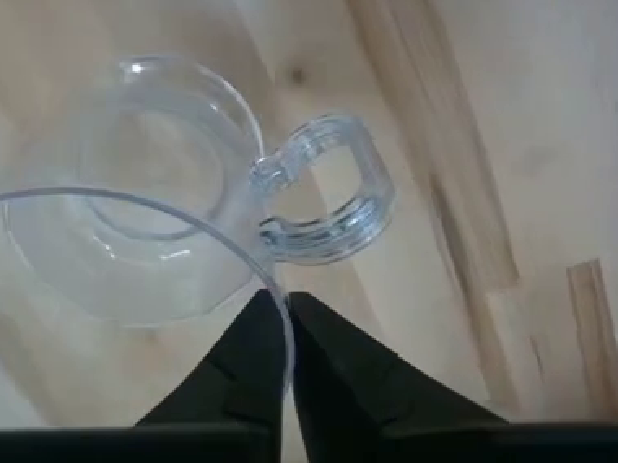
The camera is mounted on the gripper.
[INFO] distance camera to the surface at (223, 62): 17.4 centimetres
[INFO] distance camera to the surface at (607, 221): 20.5 centimetres
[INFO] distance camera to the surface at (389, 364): 7.6 centimetres
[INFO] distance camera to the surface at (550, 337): 23.0 centimetres
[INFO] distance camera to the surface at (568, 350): 23.4 centimetres
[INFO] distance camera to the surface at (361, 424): 6.7 centimetres
